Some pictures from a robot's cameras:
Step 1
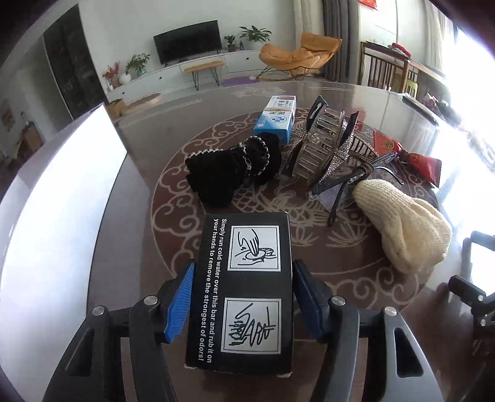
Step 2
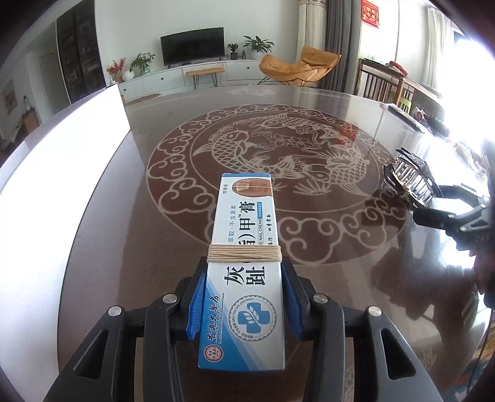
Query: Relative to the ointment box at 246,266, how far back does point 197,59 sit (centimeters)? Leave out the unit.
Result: 186.6
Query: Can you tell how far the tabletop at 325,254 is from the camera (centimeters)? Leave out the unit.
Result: 13.3
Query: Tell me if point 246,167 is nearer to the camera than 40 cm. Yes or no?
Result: yes
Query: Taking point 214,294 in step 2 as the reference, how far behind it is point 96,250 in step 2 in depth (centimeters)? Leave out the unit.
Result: 4.2
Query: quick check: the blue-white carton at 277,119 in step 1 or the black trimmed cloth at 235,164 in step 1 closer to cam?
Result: black trimmed cloth
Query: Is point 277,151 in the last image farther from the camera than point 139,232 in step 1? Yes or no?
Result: yes
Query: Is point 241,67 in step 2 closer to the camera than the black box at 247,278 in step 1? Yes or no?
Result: no
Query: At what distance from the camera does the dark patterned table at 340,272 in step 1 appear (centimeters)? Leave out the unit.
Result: 12.7
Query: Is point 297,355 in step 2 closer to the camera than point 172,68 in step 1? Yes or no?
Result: yes
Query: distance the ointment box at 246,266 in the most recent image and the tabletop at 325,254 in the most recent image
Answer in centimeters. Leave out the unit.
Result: 6.7
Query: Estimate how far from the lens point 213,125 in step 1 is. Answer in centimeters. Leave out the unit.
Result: 27.4
